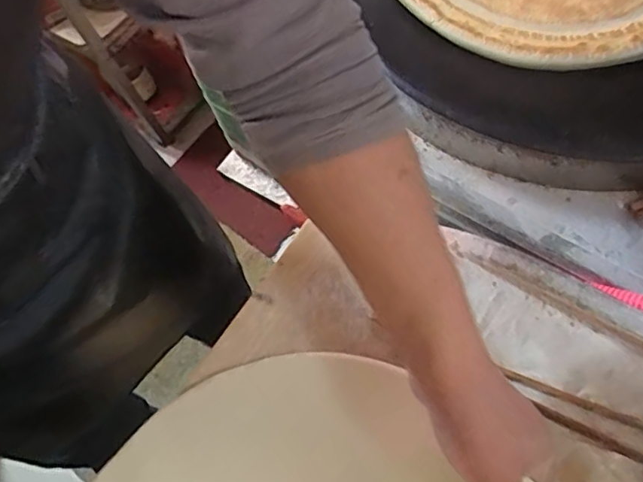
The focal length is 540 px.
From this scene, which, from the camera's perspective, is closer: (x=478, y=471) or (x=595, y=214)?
(x=478, y=471)

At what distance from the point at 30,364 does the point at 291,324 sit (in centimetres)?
30.1

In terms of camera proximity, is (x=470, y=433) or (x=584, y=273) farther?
(x=584, y=273)

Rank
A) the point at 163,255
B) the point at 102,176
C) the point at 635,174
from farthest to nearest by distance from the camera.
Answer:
the point at 163,255 → the point at 102,176 → the point at 635,174

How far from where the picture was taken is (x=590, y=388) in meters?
0.405

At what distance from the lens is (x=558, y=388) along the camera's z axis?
16.16 inches

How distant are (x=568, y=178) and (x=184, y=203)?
1.585ft

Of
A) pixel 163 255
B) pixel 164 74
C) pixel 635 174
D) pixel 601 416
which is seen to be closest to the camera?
pixel 601 416

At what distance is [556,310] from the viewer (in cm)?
42.9

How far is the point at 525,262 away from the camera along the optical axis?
0.430 m

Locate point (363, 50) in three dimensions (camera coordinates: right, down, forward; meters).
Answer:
(0.025, -0.113, 0.308)

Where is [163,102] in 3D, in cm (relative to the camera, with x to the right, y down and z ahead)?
(-42.0, -37.9, 147.7)

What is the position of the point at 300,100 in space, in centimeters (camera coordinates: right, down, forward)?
(-1.1, -8.0, 30.2)

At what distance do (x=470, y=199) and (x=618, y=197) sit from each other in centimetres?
13.5

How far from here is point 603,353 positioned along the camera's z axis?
0.412m

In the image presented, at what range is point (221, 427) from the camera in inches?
17.66

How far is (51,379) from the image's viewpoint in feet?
2.171

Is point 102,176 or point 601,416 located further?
point 102,176

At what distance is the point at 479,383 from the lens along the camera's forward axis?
0.320m

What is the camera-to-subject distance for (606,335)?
1.362 ft

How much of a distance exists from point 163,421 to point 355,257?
21.5cm

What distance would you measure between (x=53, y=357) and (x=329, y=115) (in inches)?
18.85

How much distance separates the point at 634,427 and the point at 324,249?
276mm
